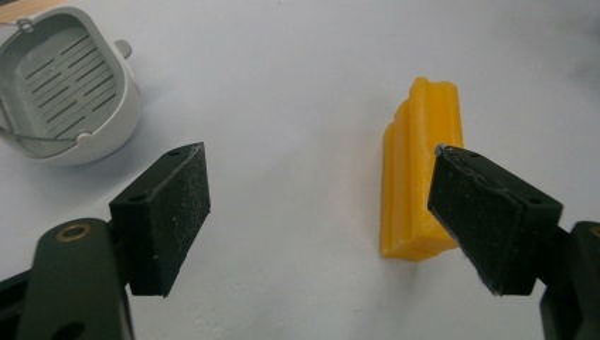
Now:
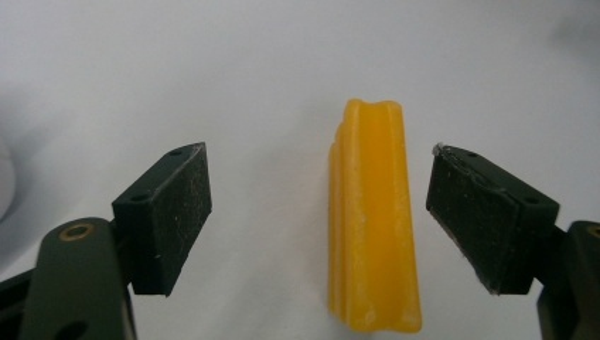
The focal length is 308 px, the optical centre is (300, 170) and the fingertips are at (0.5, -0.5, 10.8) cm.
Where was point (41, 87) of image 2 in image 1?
[156, 57]
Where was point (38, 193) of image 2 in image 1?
[145, 135]
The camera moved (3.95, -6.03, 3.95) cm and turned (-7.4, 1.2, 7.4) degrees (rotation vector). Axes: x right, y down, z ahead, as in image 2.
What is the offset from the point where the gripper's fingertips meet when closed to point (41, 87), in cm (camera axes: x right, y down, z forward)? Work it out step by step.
In image 1: (156, 57)
Lens distortion: small
With the camera's turn undone = (156, 57) rotated by (7.4, -1.2, -7.4) degrees = (123, 30)
Disparity in x = 123 - 41 = 82 px
Pixels from centre = 123 - 300 = -177 px
Depth = (focal length × move right - pixels from centre × move ahead) / disparity = (308 × 3.95 - (-177) × 3.95) / 82 = (1216.6 - (-699.15)) / 82 = 1915.75 / 82 = 23.4 cm
Right of the camera ≈ -19.9 cm
Down from the camera ≈ -6.4 cm
Offset = (right, down, depth) - fingertips = (-19.9, -6.4, 23.4) - (0.5, -0.5, 10.8) = (-20.4, -5.9, 12.6) cm
Between the fingers? no
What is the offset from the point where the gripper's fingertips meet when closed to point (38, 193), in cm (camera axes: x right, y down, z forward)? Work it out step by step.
In image 1: (145, 135)
Lens distortion: small
With the camera's turn undone = (145, 135) rotated by (7.4, -1.2, -7.4) degrees = (128, 115)
Disparity in x = 128 - 38 = 90 px
Pixels from centre = 128 - 300 = -172 px
Depth = (focal length × move right - pixels from centre × move ahead) / disparity = (308 × 3.95 - (-172) × 3.95) / 90 = (1216.6 - (-679.4)) / 90 = 1896 / 90 = 21.1 cm
Right of the camera ≈ -18.1 cm
Down from the camera ≈ 1.6 cm
Offset = (right, down, depth) - fingertips = (-18.1, 1.6, 21.1) - (0.5, -0.5, 10.8) = (-18.6, 2.1, 10.3) cm
Between the fingers? no
